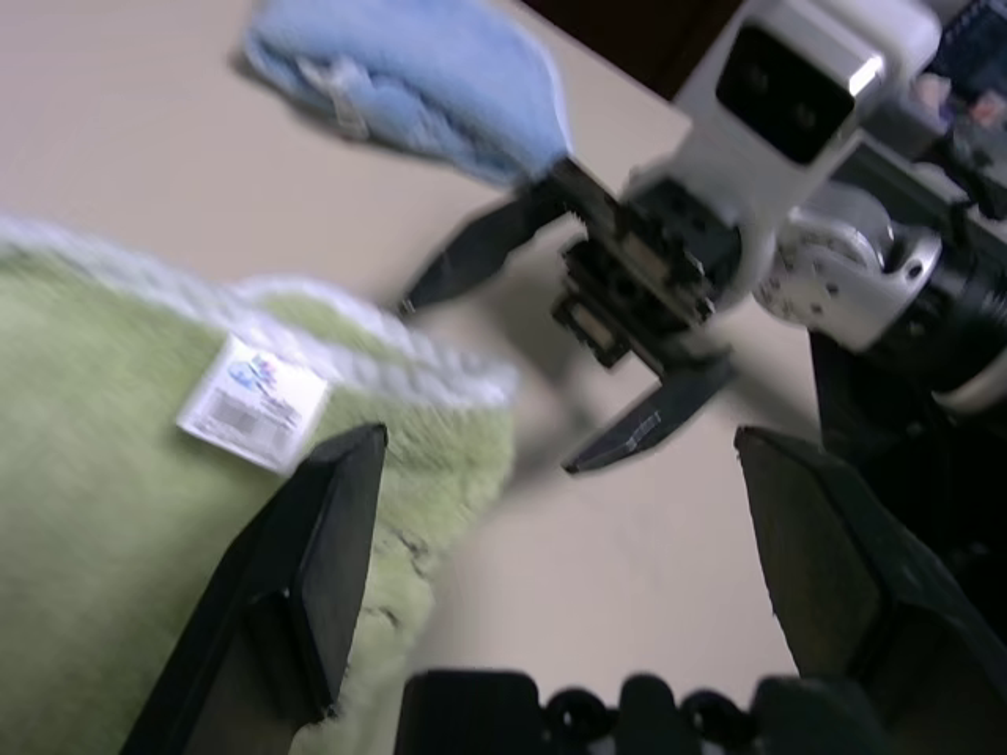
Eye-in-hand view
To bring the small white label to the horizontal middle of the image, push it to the right.
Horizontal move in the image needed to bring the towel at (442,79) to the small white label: left.
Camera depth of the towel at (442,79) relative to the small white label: farther.
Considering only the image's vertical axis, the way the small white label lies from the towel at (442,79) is down.
